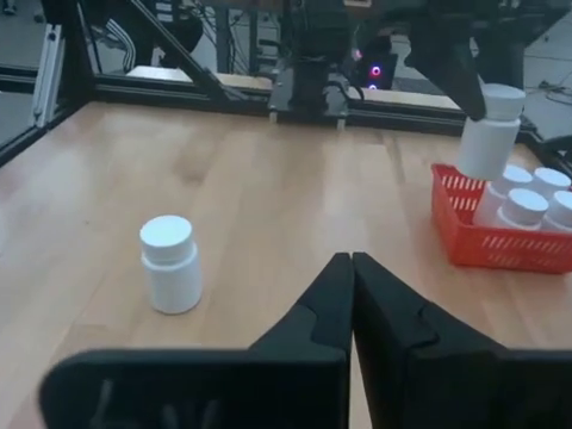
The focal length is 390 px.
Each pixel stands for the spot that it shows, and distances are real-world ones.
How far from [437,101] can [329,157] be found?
12.61 inches

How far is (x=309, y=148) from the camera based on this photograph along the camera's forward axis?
1.829ft

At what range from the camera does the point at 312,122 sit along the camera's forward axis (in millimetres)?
622

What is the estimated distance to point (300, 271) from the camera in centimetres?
35.9

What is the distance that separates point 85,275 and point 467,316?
0.330 meters

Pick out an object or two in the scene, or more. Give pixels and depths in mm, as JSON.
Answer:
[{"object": "basket", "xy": [521, 248], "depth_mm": 344}]

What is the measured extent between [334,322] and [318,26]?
1.793 feet

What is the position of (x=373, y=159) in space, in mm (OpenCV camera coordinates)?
(124, -78, 542)

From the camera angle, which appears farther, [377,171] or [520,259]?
[377,171]

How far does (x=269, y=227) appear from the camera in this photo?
1.337 ft

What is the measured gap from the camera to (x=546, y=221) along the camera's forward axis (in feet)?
1.132

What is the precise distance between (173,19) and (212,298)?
2.030 meters

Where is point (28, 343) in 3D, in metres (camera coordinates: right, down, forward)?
(-0.183, 0.092, 0.288)

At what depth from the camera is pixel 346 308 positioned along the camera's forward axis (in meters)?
0.071

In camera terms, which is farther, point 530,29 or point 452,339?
point 530,29

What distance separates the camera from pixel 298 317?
67 mm

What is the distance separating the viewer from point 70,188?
0.444 meters

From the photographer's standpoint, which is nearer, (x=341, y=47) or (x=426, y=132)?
(x=341, y=47)
